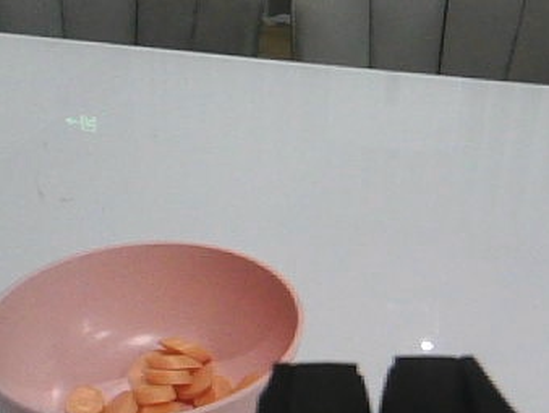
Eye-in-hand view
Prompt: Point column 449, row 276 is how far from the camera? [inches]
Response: Looks like 19.8 inches.

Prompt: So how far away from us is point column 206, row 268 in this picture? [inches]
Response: Approximately 16.3 inches.

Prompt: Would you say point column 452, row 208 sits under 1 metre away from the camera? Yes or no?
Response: Yes.

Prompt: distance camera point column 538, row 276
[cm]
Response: About 50.6 centimetres from the camera.

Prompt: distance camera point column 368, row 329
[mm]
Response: Approximately 450 millimetres.

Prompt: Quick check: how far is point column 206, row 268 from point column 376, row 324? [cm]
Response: 10.8 centimetres or so.

